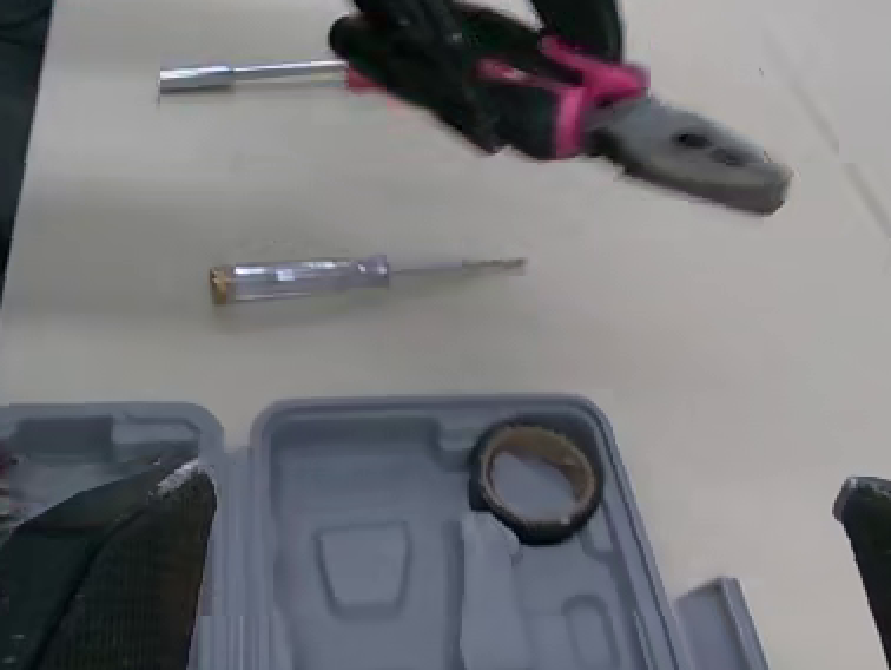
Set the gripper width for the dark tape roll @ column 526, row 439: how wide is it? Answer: 0.043m
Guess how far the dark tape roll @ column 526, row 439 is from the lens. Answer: 0.309m
